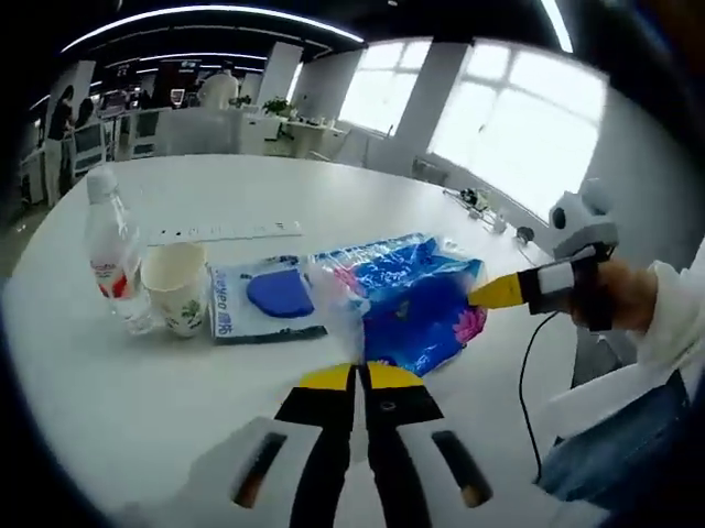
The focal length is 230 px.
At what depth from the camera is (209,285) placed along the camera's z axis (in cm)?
23.0

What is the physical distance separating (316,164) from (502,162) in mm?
1943

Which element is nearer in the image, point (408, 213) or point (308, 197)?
point (308, 197)

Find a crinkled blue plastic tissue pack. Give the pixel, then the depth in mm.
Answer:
(413,297), 157 mm

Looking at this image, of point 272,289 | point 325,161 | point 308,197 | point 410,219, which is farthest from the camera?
point 325,161

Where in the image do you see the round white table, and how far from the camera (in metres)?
[331,188], 0.687 metres

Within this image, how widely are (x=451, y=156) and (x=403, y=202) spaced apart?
2002 millimetres

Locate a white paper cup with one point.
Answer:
[176, 286]

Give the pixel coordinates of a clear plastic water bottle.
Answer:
[114,248]

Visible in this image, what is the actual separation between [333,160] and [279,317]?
6.144ft

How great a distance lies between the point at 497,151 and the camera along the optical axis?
1864 millimetres

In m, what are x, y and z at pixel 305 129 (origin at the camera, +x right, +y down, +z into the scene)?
(-0.850, -2.048, 3.121)

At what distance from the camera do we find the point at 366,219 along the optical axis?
0.57 m

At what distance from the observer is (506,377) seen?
0.28 metres

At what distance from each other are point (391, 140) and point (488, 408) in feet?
10.65

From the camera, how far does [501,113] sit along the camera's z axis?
170.5 centimetres

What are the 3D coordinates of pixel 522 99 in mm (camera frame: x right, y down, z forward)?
(1625, -1623, 1461)

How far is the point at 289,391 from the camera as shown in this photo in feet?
0.63

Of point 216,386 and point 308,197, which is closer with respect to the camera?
point 216,386

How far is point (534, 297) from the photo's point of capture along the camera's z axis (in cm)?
15.1

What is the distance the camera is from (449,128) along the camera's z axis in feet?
7.36
